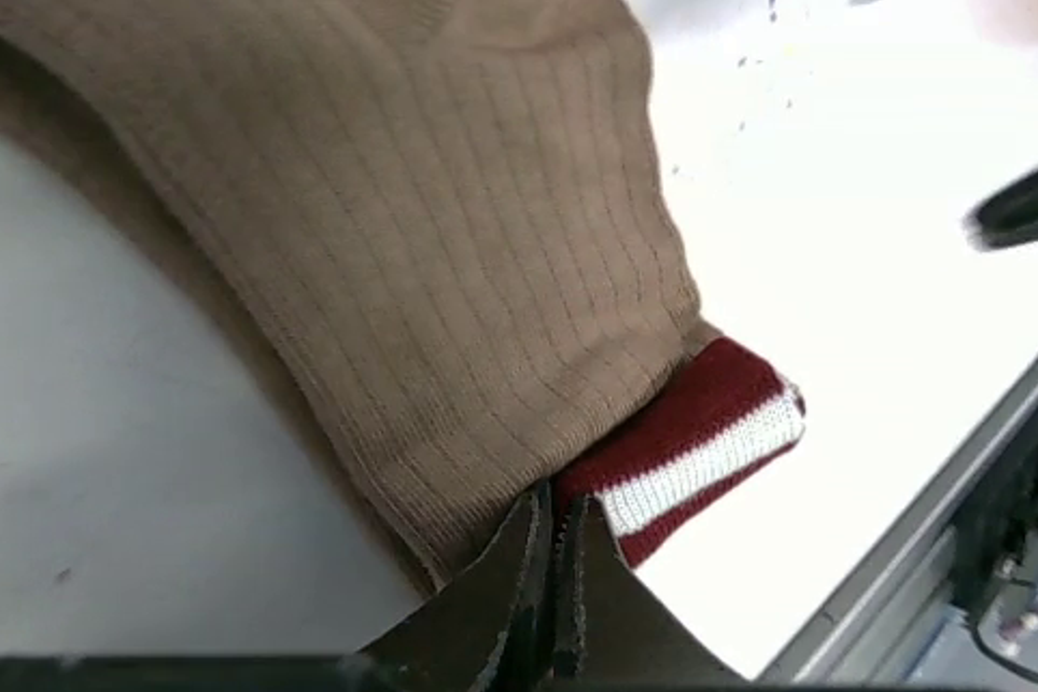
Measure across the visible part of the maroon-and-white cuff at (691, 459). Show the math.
Actual span ≈ 2.2 cm
Opposite edges: (646, 407), (722, 495)
Span in pixels = √((722 − 646)² + (495 − 407)²) = 116 px
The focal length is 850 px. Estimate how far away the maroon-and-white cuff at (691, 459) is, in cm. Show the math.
Depth = focal length × actual span / span in pixels = 850 × 2.2 / 116 = 16.1 cm
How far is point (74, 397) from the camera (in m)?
0.10
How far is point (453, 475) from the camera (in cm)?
13.4
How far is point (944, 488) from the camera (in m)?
0.34
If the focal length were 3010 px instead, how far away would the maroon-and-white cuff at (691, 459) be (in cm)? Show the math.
Depth = focal length × actual span / span in pixels = 3010 × 2.2 / 116 = 57.1 cm
